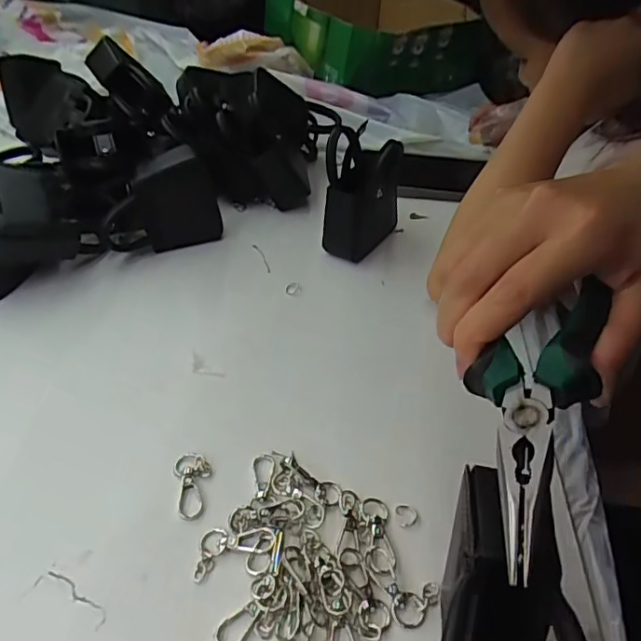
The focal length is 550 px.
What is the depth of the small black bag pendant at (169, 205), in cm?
46.1
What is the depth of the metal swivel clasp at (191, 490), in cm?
30.8
